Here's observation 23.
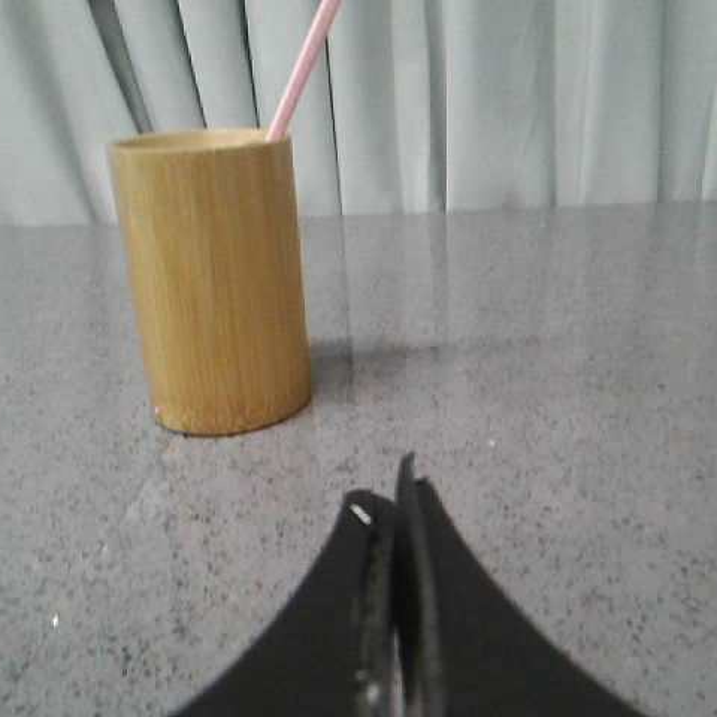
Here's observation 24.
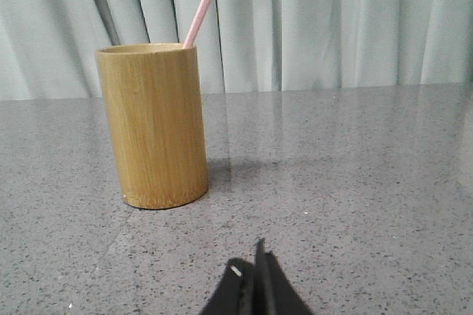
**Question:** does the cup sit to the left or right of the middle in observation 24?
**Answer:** left

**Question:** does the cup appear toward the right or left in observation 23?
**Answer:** left

